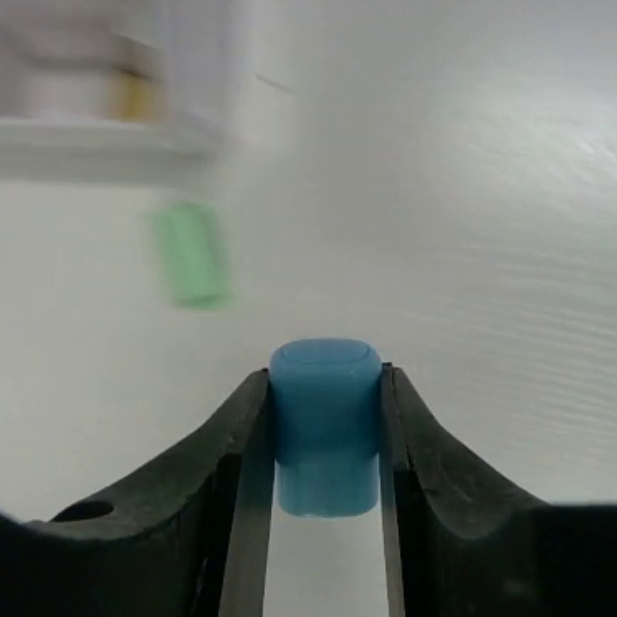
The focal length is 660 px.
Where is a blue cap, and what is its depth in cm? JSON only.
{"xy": [325, 377], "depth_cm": 13.1}
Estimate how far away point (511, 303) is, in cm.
25.3
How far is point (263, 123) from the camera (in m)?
0.262
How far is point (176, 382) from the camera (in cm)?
28.0
